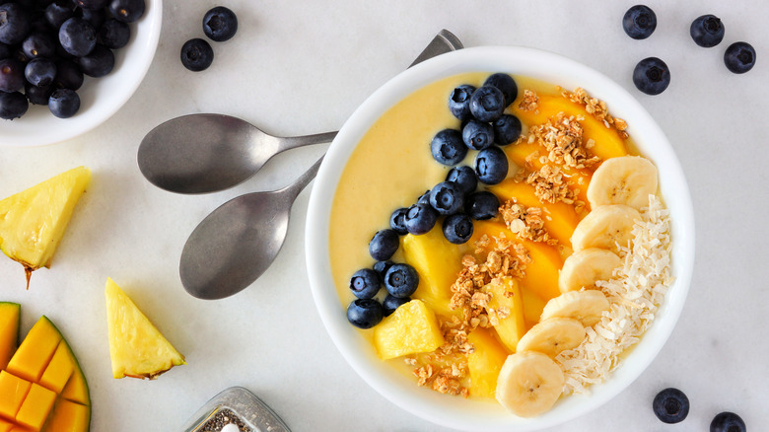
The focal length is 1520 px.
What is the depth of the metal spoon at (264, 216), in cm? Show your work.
Edge pixels: (449, 30), (188, 291)
Physical size across the line of sight ≈ 18.6 cm
Size in the image = √((449 − 188)² + (291 − 30)²) = 369 px
Depth = focal length × physical size / size in the image = 1520 × 18.6 / 369 = 76.6 cm
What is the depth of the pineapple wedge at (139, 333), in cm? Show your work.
Edge pixels: (107, 279), (184, 364)
Physical size across the line of sight ≈ 5.9 cm
Size in the image = √((184 − 107)² + (364 − 279)²) = 115 px
Depth = focal length × physical size / size in the image = 1520 × 5.9 / 115 = 78.0 cm
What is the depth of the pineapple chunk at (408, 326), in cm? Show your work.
Edge pixels: (374, 343), (437, 320)
Physical size across the line of sight ≈ 3.2 cm
Size in the image = √((437 − 374)² + (343 − 320)²) = 67 px
Depth = focal length × physical size / size in the image = 1520 × 3.2 / 67 = 72.6 cm
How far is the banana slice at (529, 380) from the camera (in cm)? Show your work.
Edge pixels: (496, 384), (564, 384)
Physical size across the line of sight ≈ 3.1 cm
Size in the image = 564 − 496 = 68 px
Depth = focal length × physical size / size in the image = 1520 × 3.1 / 68 = 69.3 cm
